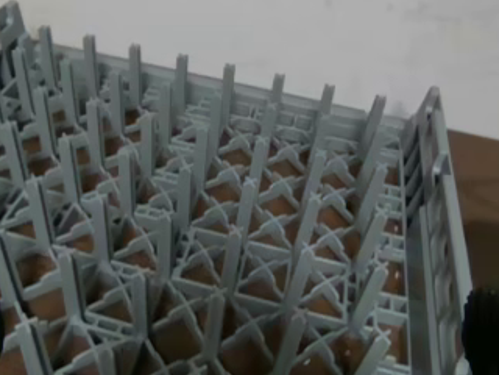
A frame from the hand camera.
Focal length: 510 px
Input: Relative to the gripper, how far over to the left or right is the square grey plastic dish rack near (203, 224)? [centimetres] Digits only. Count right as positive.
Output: -2.2
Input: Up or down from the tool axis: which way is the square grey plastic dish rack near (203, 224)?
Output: down
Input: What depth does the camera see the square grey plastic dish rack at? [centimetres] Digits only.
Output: 46.4
